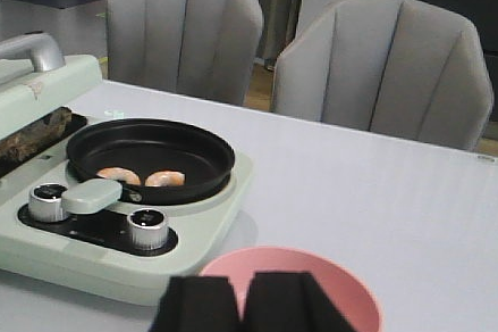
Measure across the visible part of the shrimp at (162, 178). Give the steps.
True span ≈ 3.5 cm
Edge pixels: (146, 178), (184, 178)
Span in the image = 184 - 146 = 38 px
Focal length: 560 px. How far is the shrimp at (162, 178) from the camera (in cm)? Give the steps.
Distance from the camera = focal length × true span / span in the image = 560 × 3.5 / 38 = 51.6 cm
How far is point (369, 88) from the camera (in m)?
1.33
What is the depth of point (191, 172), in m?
0.57
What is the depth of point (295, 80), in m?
1.29
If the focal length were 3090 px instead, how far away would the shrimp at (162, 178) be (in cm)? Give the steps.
Distance from the camera = focal length × true span / span in the image = 3090 × 3.5 / 38 = 284.6 cm
